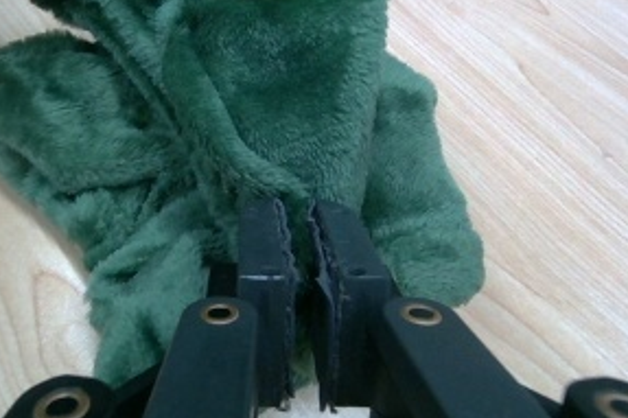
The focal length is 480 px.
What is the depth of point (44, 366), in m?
0.135
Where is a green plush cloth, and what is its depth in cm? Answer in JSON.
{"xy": [235, 99], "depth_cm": 10.6}
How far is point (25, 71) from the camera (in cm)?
15.3
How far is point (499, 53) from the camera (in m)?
0.231
